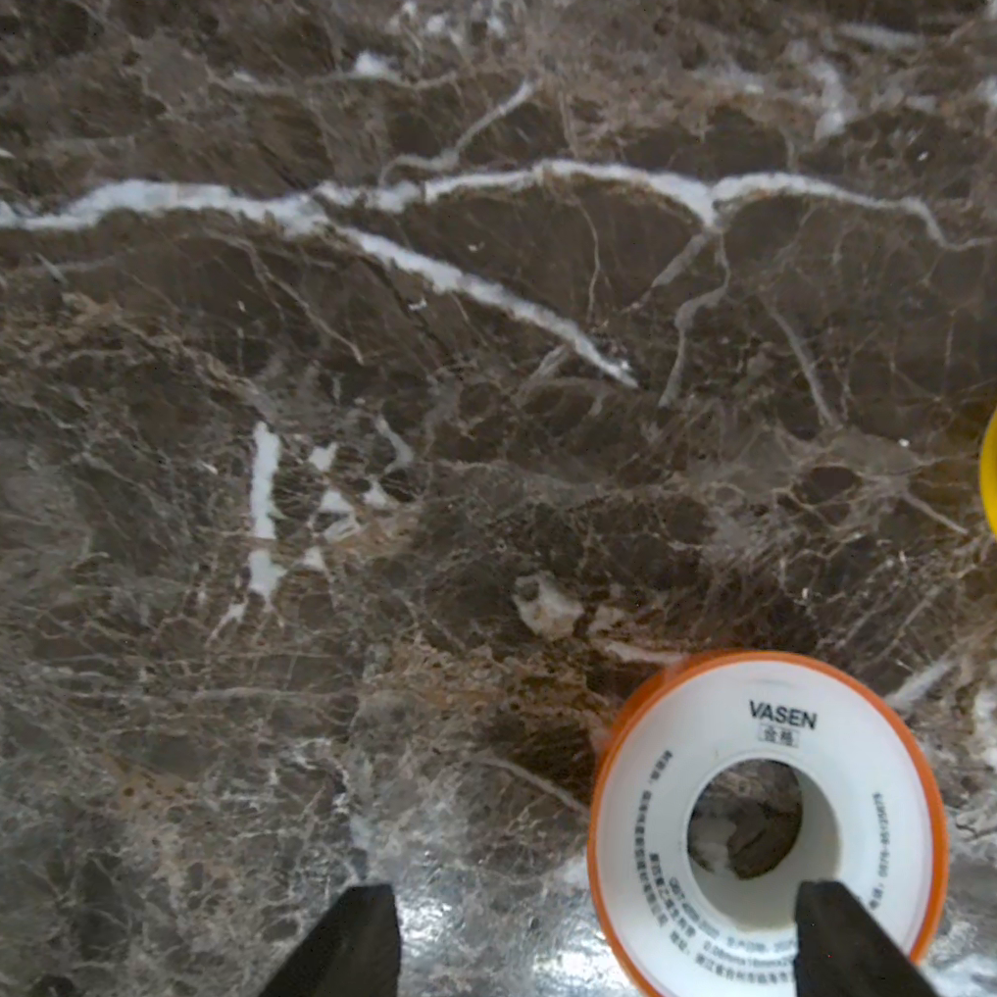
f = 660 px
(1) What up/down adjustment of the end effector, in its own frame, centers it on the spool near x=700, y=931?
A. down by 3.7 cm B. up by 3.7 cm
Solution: A
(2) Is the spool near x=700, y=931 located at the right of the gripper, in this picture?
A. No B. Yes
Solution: B
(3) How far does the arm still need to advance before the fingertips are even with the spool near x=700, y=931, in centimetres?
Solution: 2.3 cm
